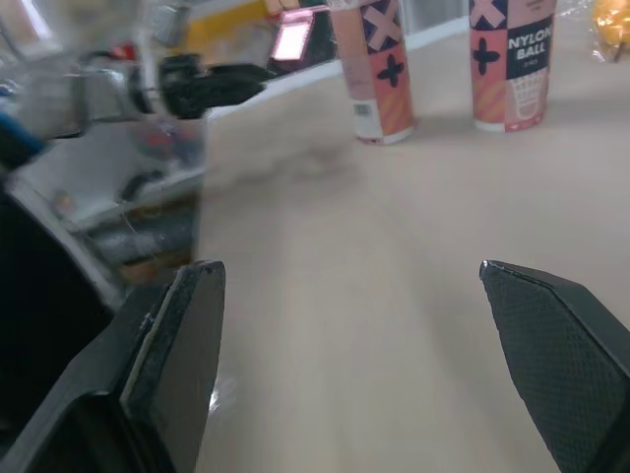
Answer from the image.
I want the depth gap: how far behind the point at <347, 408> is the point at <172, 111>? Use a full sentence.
Subtracting the depth of the point at <347, 408> from that of the point at <172, 111> gives 0.201 m.
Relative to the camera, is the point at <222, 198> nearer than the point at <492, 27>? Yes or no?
No.
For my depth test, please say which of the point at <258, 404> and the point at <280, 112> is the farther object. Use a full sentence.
Looking at the point at <258, 404> and the point at <280, 112>, the one further back is the point at <280, 112>.
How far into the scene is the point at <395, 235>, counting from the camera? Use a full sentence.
The range from the camera to the point at <395, 235> is 0.287 m.
